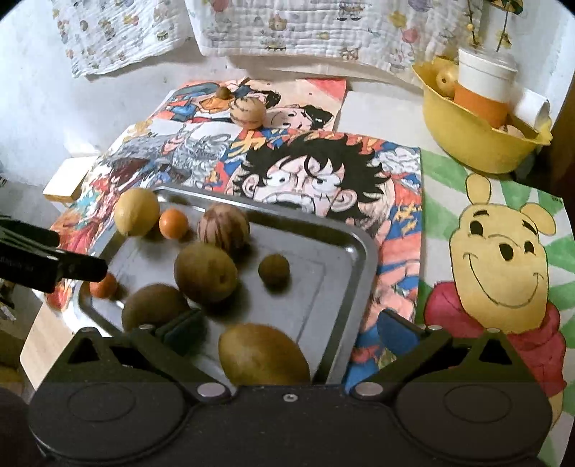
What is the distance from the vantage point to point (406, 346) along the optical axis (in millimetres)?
98

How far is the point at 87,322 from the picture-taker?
222 mm

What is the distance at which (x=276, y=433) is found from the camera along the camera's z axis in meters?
0.043

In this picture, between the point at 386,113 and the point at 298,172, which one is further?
the point at 386,113

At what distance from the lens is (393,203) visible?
27.6cm

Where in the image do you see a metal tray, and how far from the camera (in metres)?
(366, 251), 0.238 metres

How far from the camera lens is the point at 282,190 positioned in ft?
1.004

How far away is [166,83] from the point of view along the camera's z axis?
1.675 feet

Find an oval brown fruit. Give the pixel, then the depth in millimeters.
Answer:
(264, 353), 161 millimeters

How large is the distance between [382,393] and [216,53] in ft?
1.648

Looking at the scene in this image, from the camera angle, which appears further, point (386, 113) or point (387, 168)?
point (386, 113)

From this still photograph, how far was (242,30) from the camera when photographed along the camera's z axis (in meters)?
0.333

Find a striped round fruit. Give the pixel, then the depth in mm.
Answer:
(223, 228), 234 mm

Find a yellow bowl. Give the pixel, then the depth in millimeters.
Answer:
[478, 143], 244 millimeters

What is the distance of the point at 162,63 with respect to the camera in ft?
1.504

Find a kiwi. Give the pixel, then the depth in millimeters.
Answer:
[153, 305], 192 millimeters

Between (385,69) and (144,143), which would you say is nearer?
(385,69)

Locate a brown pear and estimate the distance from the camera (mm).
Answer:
[205, 272], 202 mm

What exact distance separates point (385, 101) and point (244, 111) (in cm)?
24.1

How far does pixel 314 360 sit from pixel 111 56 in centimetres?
77.4

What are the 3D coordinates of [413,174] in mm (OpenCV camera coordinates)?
(148, -88, 293)

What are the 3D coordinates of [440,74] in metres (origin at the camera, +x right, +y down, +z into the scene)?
(0.219, -0.254, 0.288)

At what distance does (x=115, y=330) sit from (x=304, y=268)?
20.6cm
